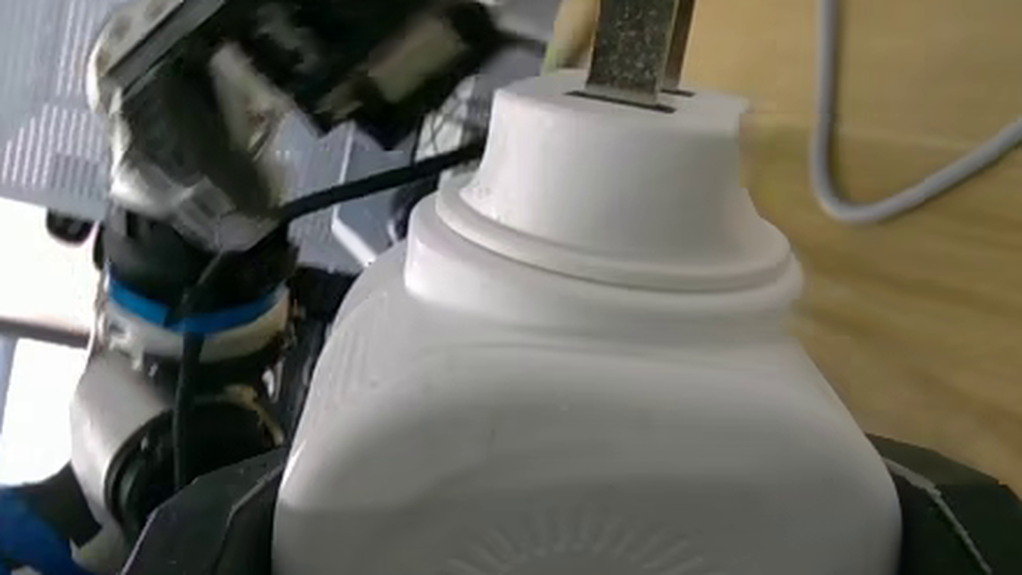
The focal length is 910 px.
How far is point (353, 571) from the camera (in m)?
0.078
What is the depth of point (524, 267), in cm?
7.4
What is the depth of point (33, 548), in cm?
31.6
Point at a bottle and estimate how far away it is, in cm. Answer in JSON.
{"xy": [589, 522], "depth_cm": 7.6}
